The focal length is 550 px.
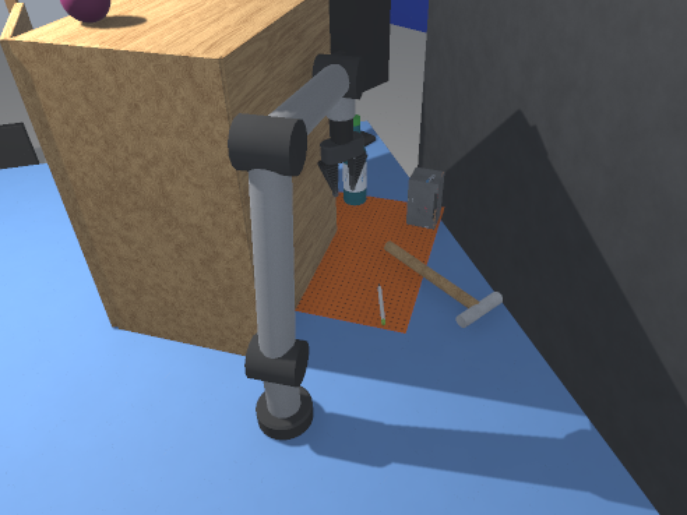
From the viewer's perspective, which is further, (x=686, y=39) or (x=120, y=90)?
(x=686, y=39)

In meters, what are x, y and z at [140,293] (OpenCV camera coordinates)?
(-0.365, 0.065, 1.005)

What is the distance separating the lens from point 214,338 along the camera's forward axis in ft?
3.36

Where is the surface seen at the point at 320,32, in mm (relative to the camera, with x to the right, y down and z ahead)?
(-41, -410, 998)

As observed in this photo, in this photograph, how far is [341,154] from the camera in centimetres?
102.0

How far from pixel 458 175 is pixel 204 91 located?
43.58 inches

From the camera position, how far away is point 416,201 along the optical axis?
130.1 centimetres

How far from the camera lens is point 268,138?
64.0 centimetres

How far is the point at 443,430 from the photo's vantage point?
89.4 centimetres

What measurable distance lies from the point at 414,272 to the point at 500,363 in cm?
29.2

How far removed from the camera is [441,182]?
1291 millimetres

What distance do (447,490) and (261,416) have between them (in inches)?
12.03

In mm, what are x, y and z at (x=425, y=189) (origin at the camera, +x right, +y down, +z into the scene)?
(191, -159, 1272)

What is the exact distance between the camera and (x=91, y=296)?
1171 mm

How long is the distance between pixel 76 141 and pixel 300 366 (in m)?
0.47

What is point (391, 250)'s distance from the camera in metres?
1.24

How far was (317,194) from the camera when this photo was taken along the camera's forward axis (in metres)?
1.14

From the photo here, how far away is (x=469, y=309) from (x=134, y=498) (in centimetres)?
65.9

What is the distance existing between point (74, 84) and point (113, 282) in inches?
14.83
